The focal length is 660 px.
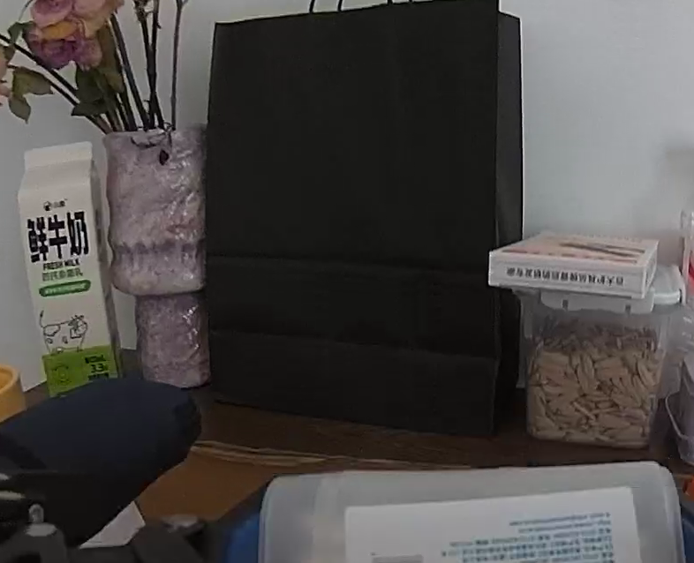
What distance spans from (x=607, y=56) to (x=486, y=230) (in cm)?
19.8

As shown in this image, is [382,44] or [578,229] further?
[578,229]

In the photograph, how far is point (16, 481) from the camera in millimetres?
131

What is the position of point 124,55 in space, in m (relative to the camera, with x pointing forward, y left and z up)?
(0.552, 0.209, 0.205)

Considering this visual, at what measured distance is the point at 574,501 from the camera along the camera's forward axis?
0.101 metres

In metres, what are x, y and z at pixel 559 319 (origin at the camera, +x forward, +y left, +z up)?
(0.448, -0.150, -0.026)

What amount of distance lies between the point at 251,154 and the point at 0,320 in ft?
1.862

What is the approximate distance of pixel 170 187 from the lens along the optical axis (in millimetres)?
554

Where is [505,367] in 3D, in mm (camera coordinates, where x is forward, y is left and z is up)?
(479, -118, -64)

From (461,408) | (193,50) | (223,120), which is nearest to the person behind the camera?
(461,408)

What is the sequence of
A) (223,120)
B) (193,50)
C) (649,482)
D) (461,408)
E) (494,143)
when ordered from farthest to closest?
(193,50)
(223,120)
(461,408)
(494,143)
(649,482)

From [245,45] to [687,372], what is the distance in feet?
1.405

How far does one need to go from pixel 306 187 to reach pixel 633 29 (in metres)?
0.297

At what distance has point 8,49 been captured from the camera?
522 mm

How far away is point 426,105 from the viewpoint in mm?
454

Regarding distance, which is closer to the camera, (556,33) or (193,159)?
(556,33)

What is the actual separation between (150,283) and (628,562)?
0.529 meters

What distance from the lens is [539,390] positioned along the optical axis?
45.4 cm

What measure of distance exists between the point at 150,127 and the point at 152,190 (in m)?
0.056

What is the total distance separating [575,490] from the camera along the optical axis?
4.03 inches

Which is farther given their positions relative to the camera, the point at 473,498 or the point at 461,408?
the point at 461,408

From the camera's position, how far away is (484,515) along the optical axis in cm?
10.2

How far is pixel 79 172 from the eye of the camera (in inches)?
21.95
